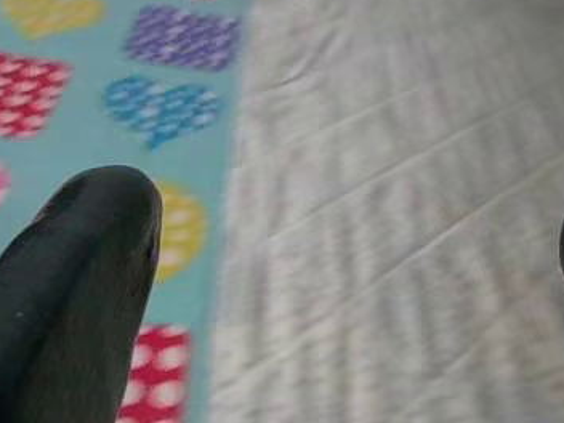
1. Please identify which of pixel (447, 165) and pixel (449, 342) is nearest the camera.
pixel (449, 342)
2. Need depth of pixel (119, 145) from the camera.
671 millimetres
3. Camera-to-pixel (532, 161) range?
758 millimetres
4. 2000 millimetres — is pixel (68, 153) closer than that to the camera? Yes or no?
yes
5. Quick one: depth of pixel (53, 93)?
716 millimetres
